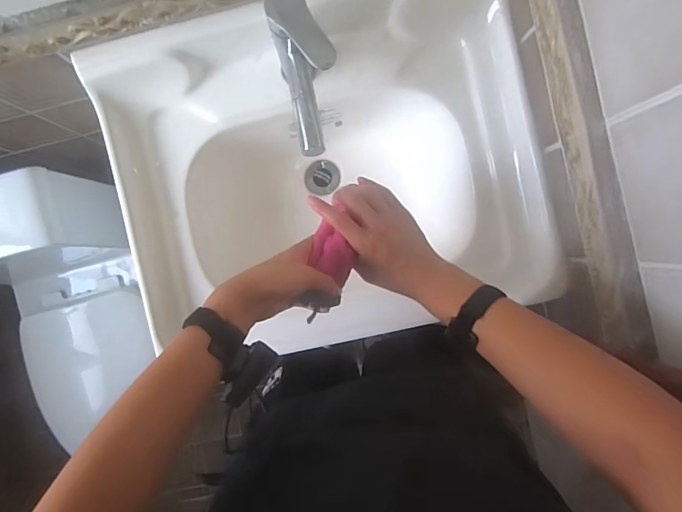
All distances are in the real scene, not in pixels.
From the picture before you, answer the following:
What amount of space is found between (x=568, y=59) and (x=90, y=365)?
133.2 cm

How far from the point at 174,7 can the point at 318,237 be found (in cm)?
34.1

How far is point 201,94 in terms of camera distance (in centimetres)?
63.3

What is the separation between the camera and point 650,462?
12.41 inches

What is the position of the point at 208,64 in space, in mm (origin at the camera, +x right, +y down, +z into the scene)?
(-196, -281, 611)

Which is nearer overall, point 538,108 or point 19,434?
point 538,108

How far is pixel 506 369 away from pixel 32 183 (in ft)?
2.653

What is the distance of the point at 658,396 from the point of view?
34.9 cm

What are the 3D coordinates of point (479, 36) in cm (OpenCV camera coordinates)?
(18.9, -30.3, 60.7)

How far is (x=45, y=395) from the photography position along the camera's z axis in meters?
1.064

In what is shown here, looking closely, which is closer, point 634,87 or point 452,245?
point 634,87

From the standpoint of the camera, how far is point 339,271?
51.6 centimetres

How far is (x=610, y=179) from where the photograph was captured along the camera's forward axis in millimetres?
485

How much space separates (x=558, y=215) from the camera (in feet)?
1.993

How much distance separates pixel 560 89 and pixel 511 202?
160mm

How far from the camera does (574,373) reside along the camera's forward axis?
0.385 m

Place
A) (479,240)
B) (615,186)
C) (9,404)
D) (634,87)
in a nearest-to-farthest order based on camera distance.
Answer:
(634,87), (615,186), (479,240), (9,404)

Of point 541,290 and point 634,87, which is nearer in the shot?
point 634,87

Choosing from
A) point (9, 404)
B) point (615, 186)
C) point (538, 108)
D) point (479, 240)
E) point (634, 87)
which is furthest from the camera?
point (9, 404)

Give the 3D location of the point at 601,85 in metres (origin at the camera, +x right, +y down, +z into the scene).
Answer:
(0.265, -0.175, 0.464)

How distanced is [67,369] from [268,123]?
3.085 ft

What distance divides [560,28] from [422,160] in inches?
9.76

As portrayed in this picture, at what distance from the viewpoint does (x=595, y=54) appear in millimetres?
461
